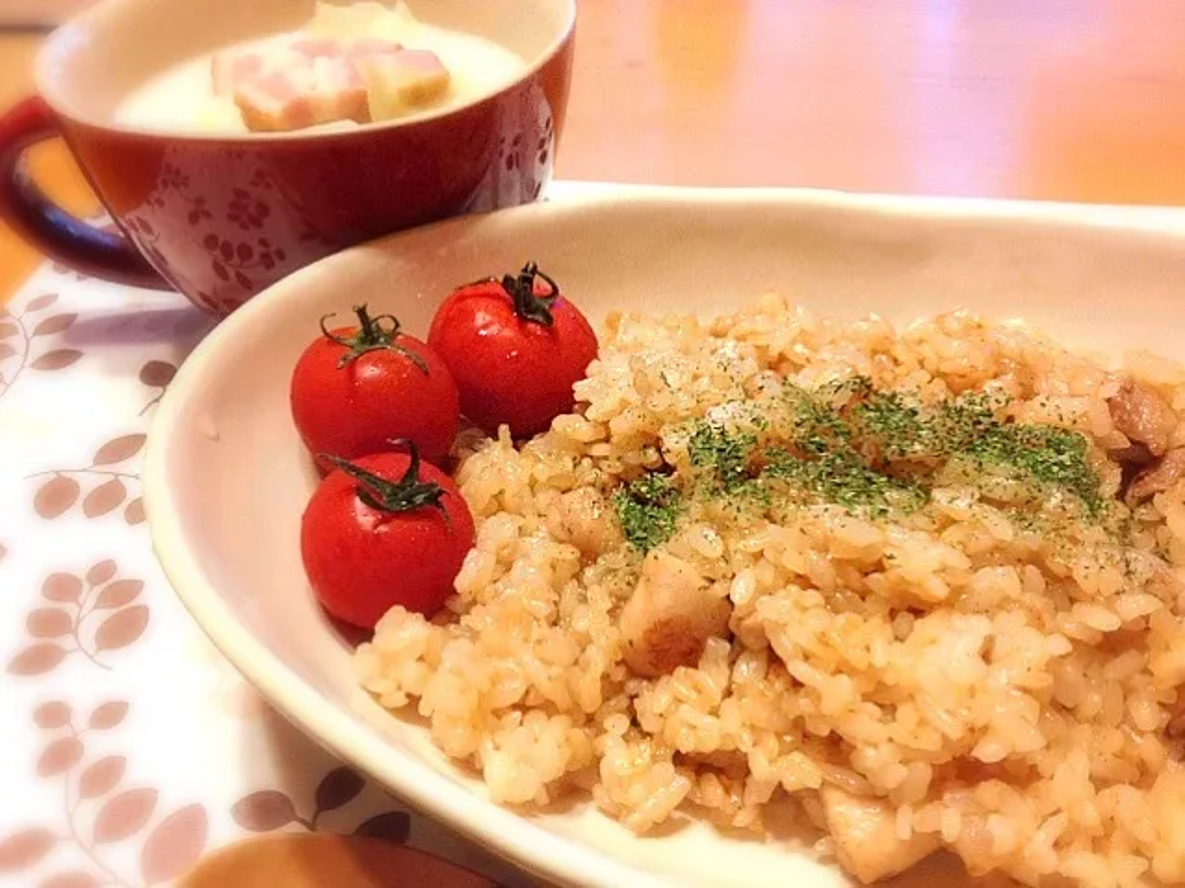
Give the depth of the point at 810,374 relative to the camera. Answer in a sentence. The camera is separated from the point at 810,374 by 11.9 inches.
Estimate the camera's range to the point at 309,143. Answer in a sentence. The z-distance from the camera to the point at 309,143 is 12.2 inches.
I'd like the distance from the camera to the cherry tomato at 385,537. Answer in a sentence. Relative to the camera, the cherry tomato at 385,537 sits at a depth of 10.7 inches.
